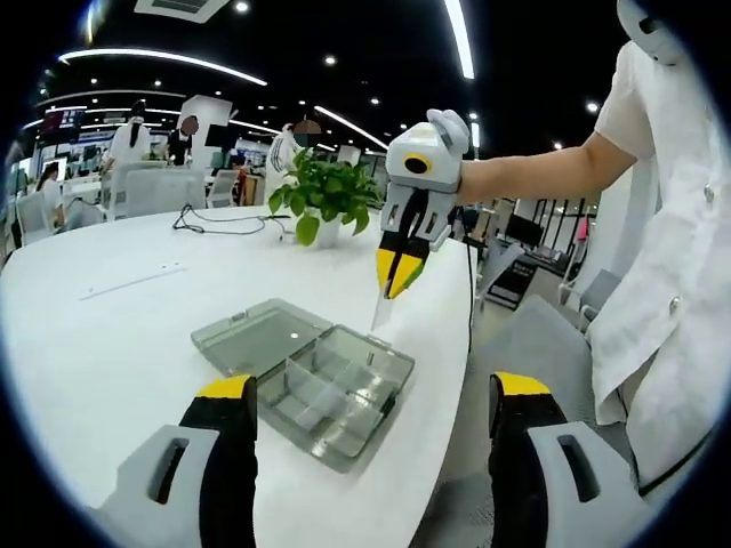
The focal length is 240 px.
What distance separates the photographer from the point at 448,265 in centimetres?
97.5

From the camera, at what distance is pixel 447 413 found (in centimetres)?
25.7

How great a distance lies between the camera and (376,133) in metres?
4.906

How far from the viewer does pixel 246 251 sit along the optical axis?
586 mm

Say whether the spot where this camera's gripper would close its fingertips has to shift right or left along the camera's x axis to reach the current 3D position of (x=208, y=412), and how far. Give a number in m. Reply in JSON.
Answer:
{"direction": "left", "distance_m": 0.063}

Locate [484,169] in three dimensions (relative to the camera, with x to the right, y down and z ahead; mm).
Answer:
(147, -133, 264)

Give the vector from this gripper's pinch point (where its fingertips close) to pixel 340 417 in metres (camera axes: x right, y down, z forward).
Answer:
(-0.035, 0.096, 0.109)

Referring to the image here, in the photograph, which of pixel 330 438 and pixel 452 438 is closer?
pixel 330 438

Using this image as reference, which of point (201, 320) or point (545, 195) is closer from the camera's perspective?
point (545, 195)

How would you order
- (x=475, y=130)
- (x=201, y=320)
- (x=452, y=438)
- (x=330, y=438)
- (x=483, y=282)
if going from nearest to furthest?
(x=330, y=438), (x=452, y=438), (x=201, y=320), (x=483, y=282), (x=475, y=130)

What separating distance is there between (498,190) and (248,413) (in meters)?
0.343

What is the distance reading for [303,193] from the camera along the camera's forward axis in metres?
0.666

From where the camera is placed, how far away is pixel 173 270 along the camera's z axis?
0.389 m

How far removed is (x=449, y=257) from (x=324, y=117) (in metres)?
5.077

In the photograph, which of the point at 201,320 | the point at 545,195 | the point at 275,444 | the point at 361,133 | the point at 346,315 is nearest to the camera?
the point at 275,444

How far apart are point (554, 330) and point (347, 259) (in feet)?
1.918

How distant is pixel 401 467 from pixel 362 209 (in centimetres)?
65.2

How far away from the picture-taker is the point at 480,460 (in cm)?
18.2

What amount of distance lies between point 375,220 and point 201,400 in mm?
1608

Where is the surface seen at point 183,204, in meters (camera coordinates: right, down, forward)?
(-0.889, -0.324, 0.857)

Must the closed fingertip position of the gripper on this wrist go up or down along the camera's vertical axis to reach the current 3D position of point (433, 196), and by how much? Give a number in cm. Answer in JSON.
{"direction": "up", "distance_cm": 14.2}

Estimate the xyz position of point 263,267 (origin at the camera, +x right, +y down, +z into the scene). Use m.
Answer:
(-0.251, -0.012, 0.526)

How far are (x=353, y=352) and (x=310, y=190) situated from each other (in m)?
0.522

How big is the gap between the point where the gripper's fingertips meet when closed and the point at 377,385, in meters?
0.191

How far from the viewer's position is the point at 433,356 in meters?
0.370

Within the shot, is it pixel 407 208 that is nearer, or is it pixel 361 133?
pixel 407 208

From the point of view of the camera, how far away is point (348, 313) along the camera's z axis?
0.441 metres
